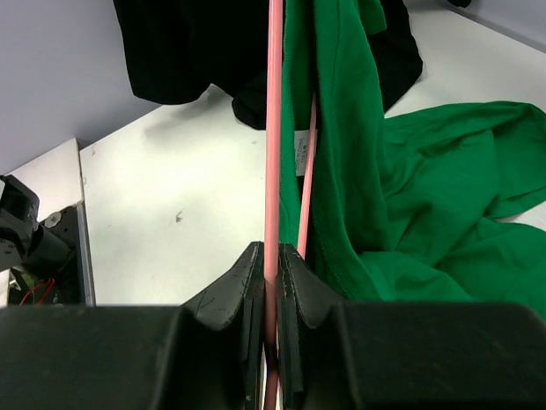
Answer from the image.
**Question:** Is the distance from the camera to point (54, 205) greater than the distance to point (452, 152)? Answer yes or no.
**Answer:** Yes.

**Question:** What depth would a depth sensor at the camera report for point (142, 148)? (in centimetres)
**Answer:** 60.9 centimetres.

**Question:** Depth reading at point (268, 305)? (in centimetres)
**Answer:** 10.1 centimetres.

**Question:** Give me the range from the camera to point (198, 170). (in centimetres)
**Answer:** 53.6 centimetres.

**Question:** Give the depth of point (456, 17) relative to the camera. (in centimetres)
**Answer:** 57.6 centimetres.

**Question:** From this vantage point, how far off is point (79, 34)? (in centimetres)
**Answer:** 56.2 centimetres.

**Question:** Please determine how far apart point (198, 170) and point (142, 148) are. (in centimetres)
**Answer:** 14.5 centimetres.

